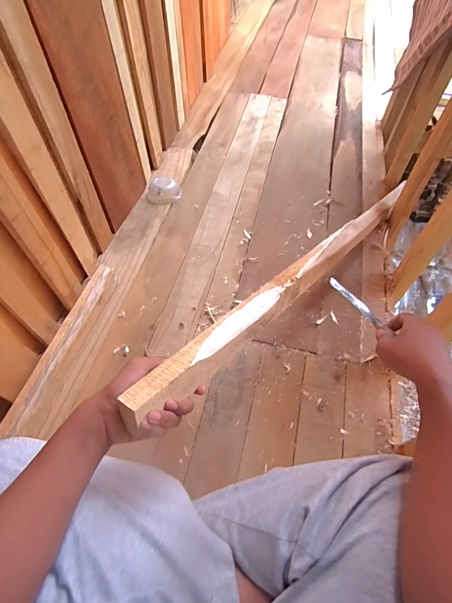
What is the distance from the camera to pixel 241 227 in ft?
2.911

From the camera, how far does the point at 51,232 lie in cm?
63.1

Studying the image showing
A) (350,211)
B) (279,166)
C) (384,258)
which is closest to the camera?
(384,258)

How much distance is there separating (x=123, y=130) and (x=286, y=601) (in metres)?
0.921

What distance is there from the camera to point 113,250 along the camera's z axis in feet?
2.760

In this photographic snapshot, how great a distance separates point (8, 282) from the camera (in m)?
0.549

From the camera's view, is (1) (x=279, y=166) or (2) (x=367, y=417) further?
(1) (x=279, y=166)

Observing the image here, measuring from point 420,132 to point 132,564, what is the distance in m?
1.094

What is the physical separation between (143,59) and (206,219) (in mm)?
431

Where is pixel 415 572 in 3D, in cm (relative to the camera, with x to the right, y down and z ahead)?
(18.4, 26.4, 31.8)

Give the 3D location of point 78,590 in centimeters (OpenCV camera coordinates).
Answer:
(-15.5, 30.4, 34.4)

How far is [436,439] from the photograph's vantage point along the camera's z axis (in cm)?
34.8

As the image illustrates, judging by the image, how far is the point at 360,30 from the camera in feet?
5.549

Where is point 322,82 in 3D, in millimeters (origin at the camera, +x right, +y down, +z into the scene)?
(401, -902, 1350)

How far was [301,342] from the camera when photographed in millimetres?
698

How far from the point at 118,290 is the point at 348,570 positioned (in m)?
0.645

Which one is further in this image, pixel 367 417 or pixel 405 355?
pixel 367 417

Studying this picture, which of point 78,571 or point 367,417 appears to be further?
point 367,417

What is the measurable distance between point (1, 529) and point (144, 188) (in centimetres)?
85.1

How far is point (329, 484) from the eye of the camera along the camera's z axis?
0.393 m

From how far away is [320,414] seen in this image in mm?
620

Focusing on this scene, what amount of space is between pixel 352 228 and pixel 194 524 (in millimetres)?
653

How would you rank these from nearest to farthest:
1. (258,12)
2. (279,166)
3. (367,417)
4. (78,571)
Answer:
1. (78,571)
2. (367,417)
3. (279,166)
4. (258,12)
